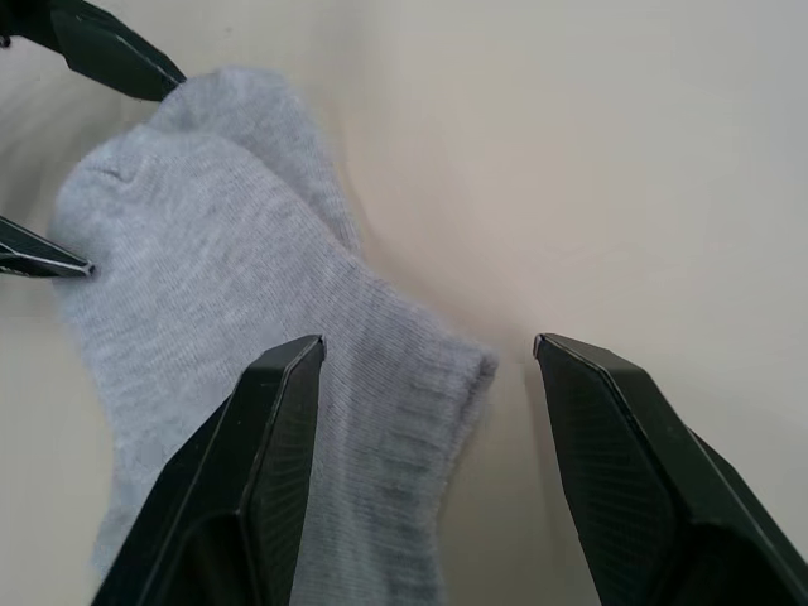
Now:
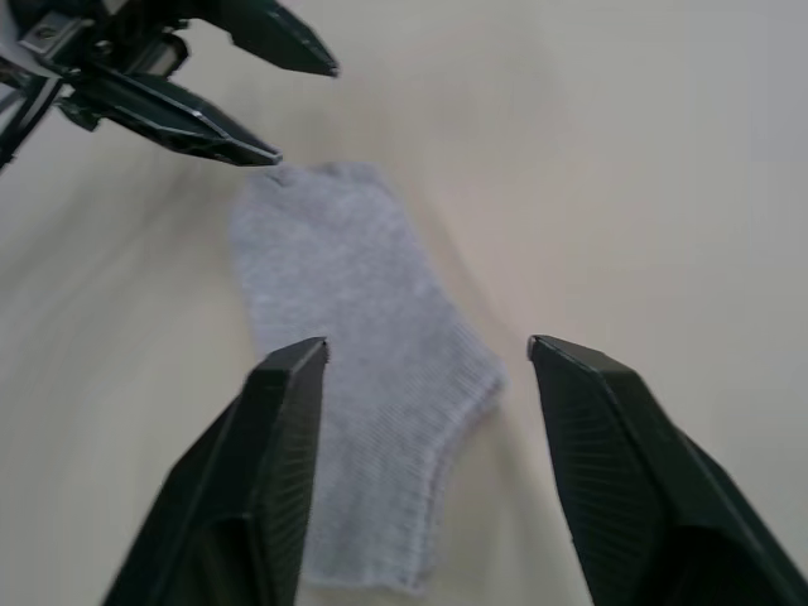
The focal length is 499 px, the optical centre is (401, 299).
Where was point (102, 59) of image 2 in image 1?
out of view
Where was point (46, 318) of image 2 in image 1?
out of view
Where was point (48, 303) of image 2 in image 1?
out of view
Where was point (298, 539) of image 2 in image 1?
on the gripper
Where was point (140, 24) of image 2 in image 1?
out of view
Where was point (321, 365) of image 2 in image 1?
on the gripper
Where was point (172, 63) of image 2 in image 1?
out of view
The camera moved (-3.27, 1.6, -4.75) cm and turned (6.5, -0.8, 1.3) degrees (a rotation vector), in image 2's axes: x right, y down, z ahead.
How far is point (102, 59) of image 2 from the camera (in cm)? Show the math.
Match in image 1: out of view, so can't triangulate
Depth: about 17.0 cm
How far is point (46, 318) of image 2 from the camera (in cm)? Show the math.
Match in image 1: out of view, so can't triangulate
Depth: about 29.0 cm
